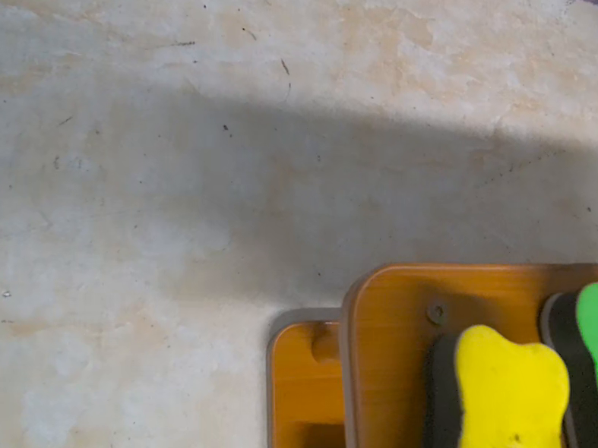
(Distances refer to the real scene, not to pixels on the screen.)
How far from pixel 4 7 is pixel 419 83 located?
269 mm

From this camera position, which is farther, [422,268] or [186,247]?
[186,247]

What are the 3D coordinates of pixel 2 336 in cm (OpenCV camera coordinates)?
(-14.2, 5.1, 26.6)

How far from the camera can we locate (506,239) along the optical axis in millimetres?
351

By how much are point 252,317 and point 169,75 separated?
0.151 m

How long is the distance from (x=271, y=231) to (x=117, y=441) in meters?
0.130

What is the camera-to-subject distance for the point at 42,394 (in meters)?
0.262

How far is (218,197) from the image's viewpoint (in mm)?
311

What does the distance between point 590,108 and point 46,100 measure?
40.5cm

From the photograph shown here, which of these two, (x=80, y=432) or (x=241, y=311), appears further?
(x=241, y=311)

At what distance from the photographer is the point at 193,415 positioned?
10.76 inches

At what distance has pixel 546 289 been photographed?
0.575 ft

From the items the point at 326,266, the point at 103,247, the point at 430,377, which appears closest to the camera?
the point at 430,377

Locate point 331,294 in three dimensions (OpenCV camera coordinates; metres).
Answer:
(0.021, 0.040, 0.310)

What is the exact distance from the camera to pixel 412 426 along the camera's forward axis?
0.152 m

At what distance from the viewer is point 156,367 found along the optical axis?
0.907ft

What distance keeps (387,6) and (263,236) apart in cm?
20.3

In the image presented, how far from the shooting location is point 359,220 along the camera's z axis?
1.077ft

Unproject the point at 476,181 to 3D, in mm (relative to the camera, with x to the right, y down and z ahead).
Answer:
(131, -29, 360)

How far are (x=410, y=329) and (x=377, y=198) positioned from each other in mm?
184

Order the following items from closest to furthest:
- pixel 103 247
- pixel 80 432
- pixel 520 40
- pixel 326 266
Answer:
pixel 80 432, pixel 103 247, pixel 326 266, pixel 520 40

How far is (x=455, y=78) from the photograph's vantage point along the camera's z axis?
1.256 feet

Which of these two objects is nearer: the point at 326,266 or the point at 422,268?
the point at 422,268
